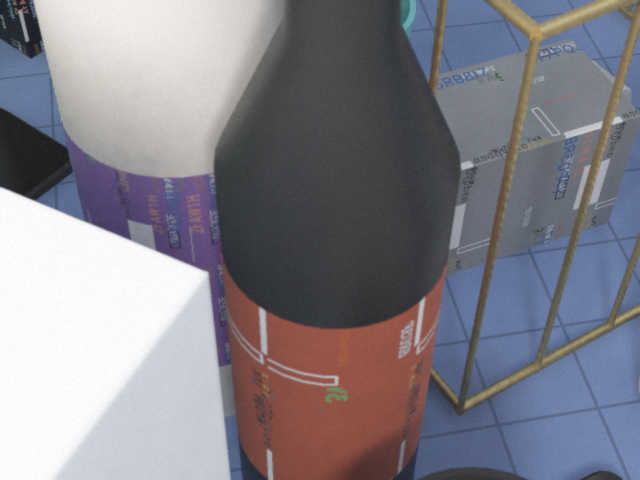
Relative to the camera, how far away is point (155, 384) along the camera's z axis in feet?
0.554

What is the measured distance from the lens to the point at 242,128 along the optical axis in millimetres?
302

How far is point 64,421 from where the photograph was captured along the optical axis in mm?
153

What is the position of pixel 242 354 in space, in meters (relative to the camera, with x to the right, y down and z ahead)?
(-0.027, 0.039, 0.363)

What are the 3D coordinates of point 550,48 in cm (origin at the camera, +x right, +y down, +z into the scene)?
(11.7, -9.7, 53.4)

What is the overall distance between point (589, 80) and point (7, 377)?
1.361 ft

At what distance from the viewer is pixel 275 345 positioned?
13.40 inches

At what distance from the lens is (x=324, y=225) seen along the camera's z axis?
0.295m

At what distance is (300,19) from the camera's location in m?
0.270

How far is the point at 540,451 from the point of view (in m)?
0.468

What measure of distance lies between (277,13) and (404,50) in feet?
0.217

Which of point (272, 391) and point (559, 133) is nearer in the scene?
point (272, 391)

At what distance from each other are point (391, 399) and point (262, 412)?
4.8cm

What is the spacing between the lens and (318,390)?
35.1 cm

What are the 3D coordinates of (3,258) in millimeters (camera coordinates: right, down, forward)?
(-52, 3, 173)

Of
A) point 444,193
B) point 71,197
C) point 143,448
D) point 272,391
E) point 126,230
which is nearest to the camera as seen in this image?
point 143,448

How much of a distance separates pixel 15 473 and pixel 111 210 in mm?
243

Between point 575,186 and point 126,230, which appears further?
point 575,186

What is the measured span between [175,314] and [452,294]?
1.218ft

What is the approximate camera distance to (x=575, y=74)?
20.51 inches

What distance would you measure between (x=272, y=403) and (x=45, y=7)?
0.499 ft

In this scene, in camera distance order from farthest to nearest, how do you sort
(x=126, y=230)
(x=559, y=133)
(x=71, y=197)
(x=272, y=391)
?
(x=71, y=197) > (x=559, y=133) > (x=126, y=230) > (x=272, y=391)

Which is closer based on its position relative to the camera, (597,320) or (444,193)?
(444,193)
